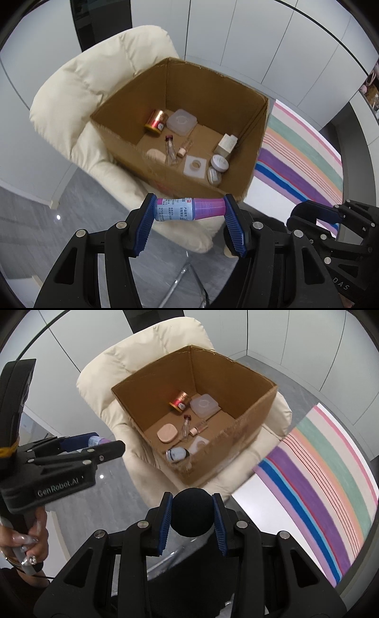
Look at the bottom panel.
3D dist the round black sponge seen at <192, 511> to the peach puff seen at <167, 433> - 400 millimeters
the round black sponge seen at <192, 511> depth from viewpoint - 112 millimeters
true width of the peach puff seen at <167, 433> - 68 millimeters
